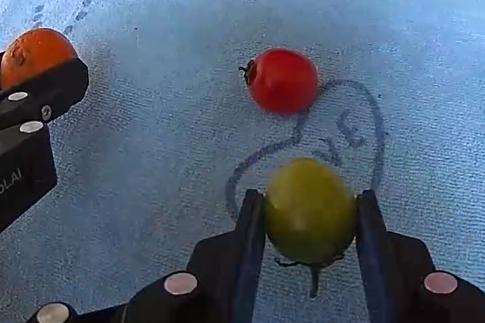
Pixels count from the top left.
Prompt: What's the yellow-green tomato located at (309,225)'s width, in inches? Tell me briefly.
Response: Roughly 1.1 inches.

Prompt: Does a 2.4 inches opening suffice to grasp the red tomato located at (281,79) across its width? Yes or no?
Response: yes

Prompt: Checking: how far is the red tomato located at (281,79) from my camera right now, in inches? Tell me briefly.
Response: 6.9 inches.

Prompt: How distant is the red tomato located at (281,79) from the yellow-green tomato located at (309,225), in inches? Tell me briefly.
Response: About 3.1 inches, straight-line.

